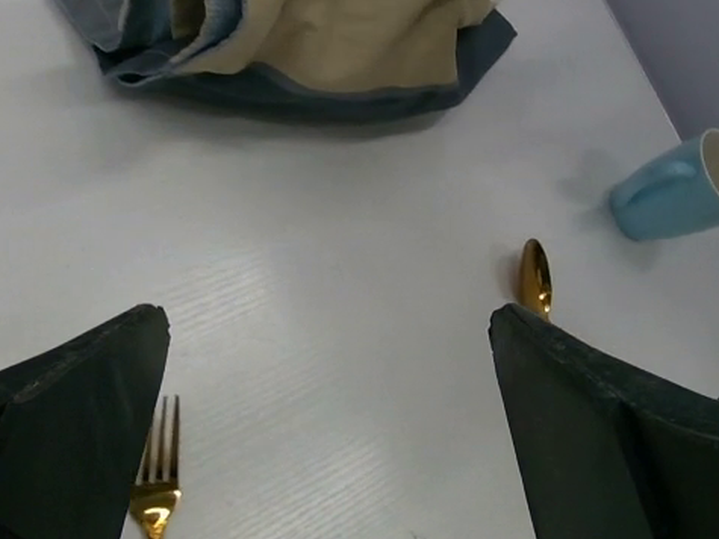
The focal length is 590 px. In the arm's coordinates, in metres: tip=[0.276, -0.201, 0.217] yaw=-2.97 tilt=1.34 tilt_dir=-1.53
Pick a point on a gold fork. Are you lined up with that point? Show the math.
Gold fork: pixel (155, 495)
Where the gripper would land if lowered vertically: (160, 415)
Offset right in the image ≈ 0.002 m
Offset up in the image ≈ -0.040 m
Image right, in the arm's axes = (cos(yaw), sin(yaw)) = (cos(-2.97), sin(-2.97)) = (-0.985, -0.171)
Image up, in the arm's axes = (-sin(yaw), cos(yaw)) = (0.171, -0.985)
Move = offset right × image right + offset up × image up = 0.002 × (-0.985, -0.171) + (-0.040) × (0.171, -0.985) = (-0.009, 0.039) m
Target = tip + move = (0.276, -0.201) + (-0.009, 0.039) = (0.267, -0.162) m
Distance to move = √((-0.009)² + 0.039²) = 0.040 m
Lined up (within 0.02 m)? 0.040 ≥ 0.02, so no
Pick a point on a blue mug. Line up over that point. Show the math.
Blue mug: pixel (703, 185)
Where the gripper would land if lowered vertically: (160, 415)
Offset right in the image ≈ 0.391 m
Offset up in the image ≈ 0.194 m
Image right, in the arm's axes = (cos(yaw), sin(yaw)) = (cos(-2.97), sin(-2.97)) = (-0.985, -0.171)
Image up, in the arm's axes = (-sin(yaw), cos(yaw)) = (0.171, -0.985)
Move = offset right × image right + offset up × image up = 0.391 × (-0.985, -0.171) + 0.194 × (0.171, -0.985) = (-0.352, -0.258) m
Target = tip + move = (0.276, -0.201) + (-0.352, -0.258) = (-0.076, -0.459) m
Distance to move = √((-0.352)² + (-0.258)²) = 0.436 m
Lined up already (within 0.02 m)? 0.436 ≥ 0.02, so no
